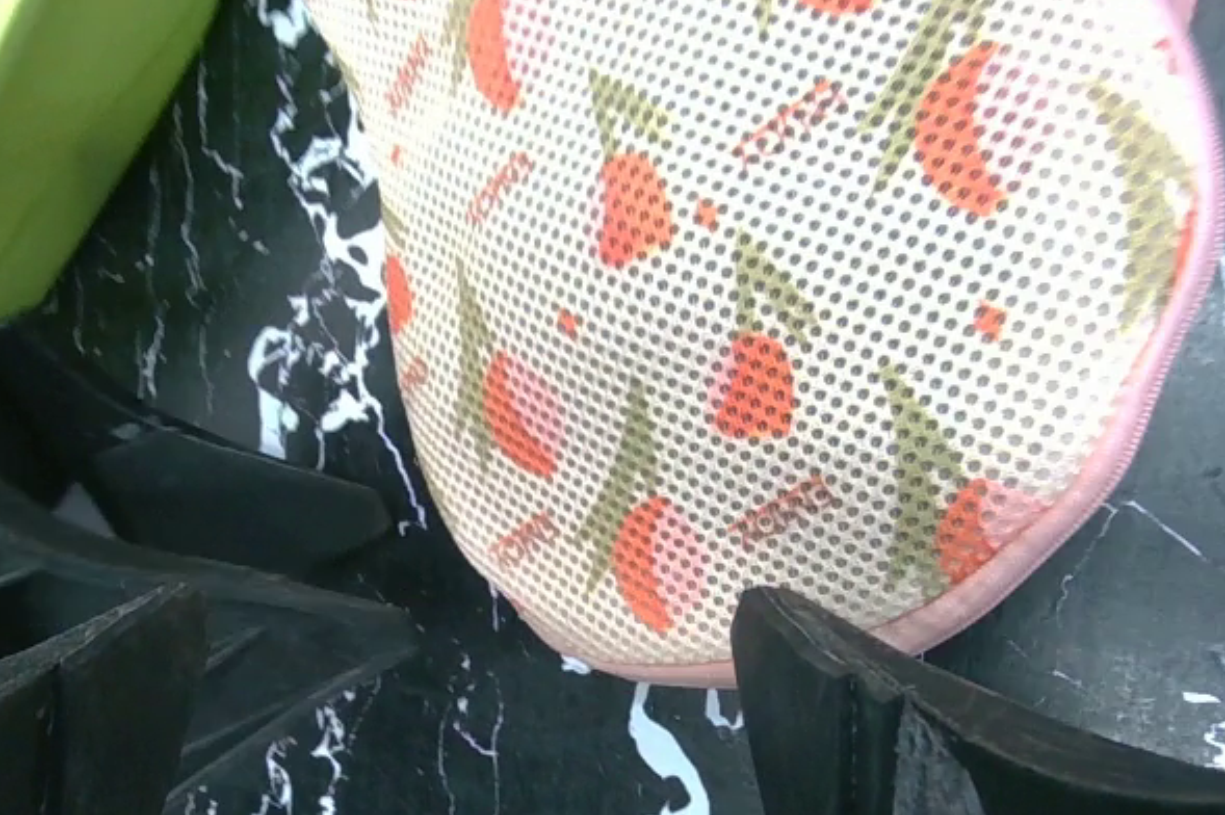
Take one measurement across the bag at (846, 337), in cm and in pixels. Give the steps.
Real size ≈ 16.5 cm
Endpoints: (394, 337), (1180, 337)
Apparent size = 1180 − 394 = 786 px
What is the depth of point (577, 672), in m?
0.259
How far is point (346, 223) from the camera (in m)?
0.286
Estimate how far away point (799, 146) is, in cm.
16.4
